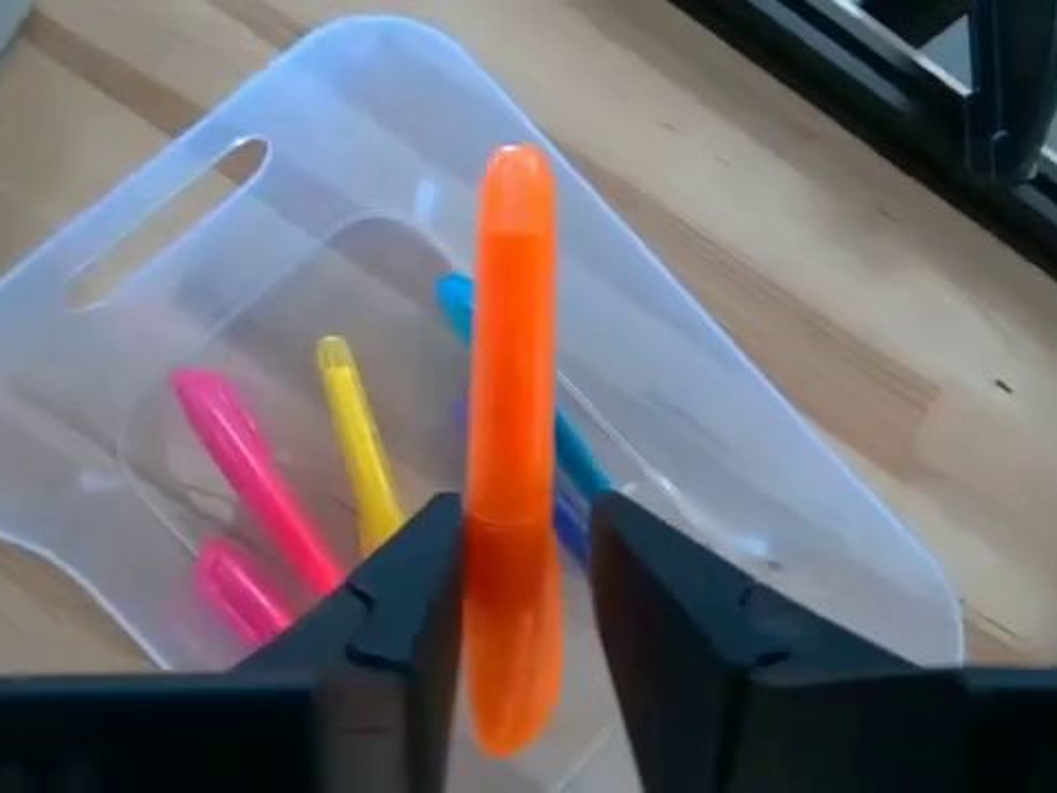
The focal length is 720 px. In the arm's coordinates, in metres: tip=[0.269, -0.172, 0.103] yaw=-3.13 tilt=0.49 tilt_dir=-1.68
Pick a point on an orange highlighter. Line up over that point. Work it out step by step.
Orange highlighter: at (511, 606)
Going straight down, the gripper lands at: (532, 519)
Error right in the picture: about -0.005 m
Error up in the picture: about -0.011 m
Picture right, in the arm's axes = (cos(yaw), sin(yaw)) = (cos(-3.13), sin(-3.13)) = (-1.000, -0.012)
Picture up, in the arm's axes = (-sin(yaw), cos(yaw)) = (0.012, -1.000)
Move = error right * picture right + error up * picture up = -0.005 * (-1.000, -0.012) + (-0.011) * (0.012, -1.000) = (0.005, 0.011) m
New position = tip + move = (0.269, -0.172) + (0.005, 0.011) = (0.274, -0.161) m
Length of the move = sqrt(0.005^2 + 0.011^2) = 0.012 m
Lined up already (within 0.02 m)? 0.012 < 0.02, so yes
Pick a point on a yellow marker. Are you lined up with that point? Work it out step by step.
Yellow marker: at (371, 472)
Going straight down, the gripper lands at: (532, 519)
Error right in the picture: about -0.031 m
Error up in the picture: about 0.009 m
Picture right, in the arm's axes = (cos(yaw), sin(yaw)) = (cos(-3.13), sin(-3.13)) = (-1.000, -0.012)
Picture up, in the arm's axes = (-sin(yaw), cos(yaw)) = (0.012, -1.000)
Move = error right * picture right + error up * picture up = -0.031 * (-1.000, -0.012) + 0.009 * (0.012, -1.000) = (0.031, -0.009) m
New position = tip + move = (0.269, -0.172) + (0.031, -0.009) = (0.300, -0.181) m
Length of the move = sqrt(0.031^2 + (-0.009)^2) = 0.032 m
Lined up (within 0.02 m)? 0.032 >= 0.02, so no
